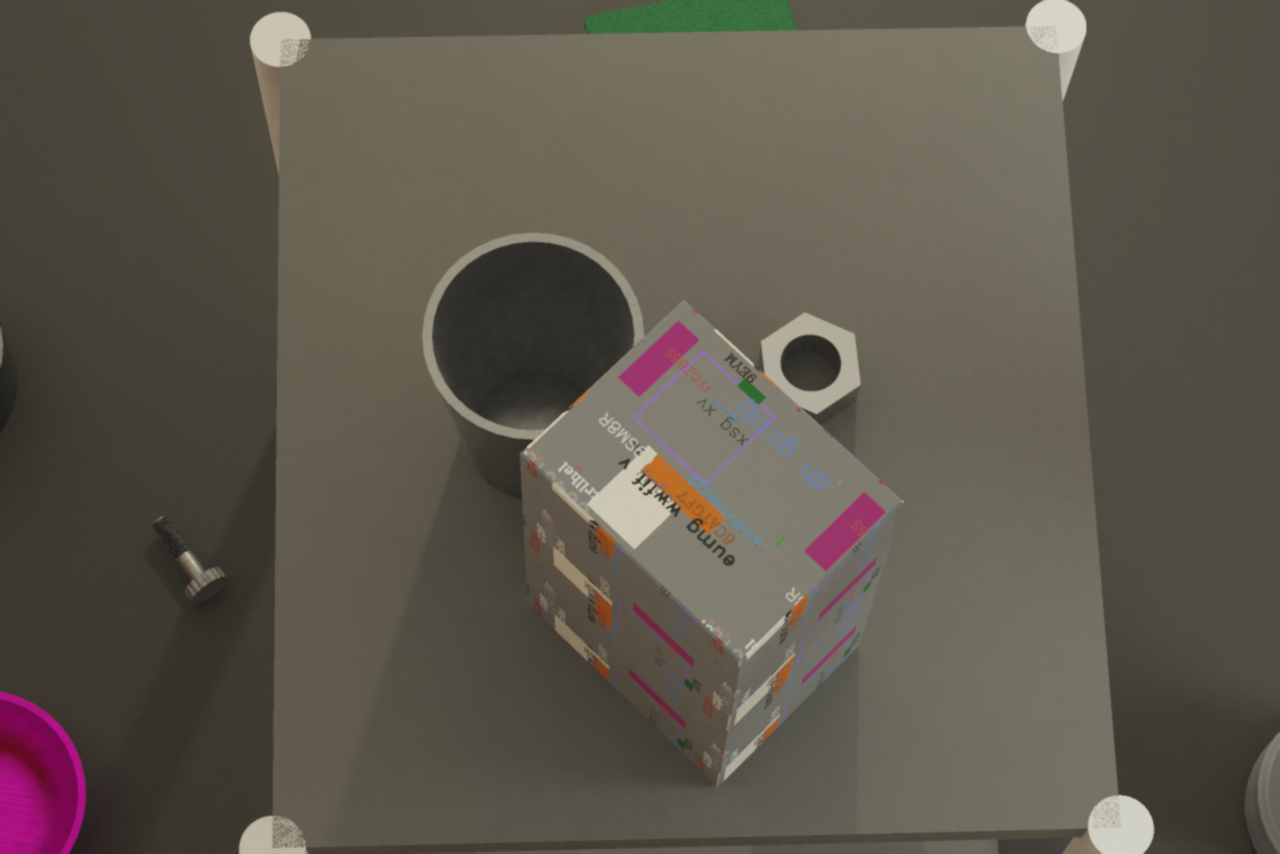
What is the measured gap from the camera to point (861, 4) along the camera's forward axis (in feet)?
4.879

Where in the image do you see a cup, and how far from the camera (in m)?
(523, 342), 1.070 m

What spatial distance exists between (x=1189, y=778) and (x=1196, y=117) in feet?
1.029

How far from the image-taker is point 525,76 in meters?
1.132

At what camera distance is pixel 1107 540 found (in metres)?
1.401

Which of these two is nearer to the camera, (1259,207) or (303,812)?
(303,812)

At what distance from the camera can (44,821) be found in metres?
1.345

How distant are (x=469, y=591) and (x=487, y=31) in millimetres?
476

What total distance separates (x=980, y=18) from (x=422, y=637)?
55.0 centimetres

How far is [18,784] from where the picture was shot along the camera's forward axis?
135.1 cm

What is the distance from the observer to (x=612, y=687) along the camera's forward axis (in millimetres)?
1058

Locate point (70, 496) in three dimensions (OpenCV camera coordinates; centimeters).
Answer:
(-25.1, 3.1, 139.9)

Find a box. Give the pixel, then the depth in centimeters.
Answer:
[702,540], 91.2 centimeters

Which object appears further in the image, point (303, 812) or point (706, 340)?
point (303, 812)

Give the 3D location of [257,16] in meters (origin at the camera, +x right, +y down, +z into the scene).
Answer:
(-0.178, -0.191, 1.479)

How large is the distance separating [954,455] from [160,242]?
48.9 cm

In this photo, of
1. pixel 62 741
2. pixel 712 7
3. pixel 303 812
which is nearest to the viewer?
pixel 303 812

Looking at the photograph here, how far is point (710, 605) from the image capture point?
0.906m

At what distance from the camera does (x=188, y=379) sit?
1.418 m
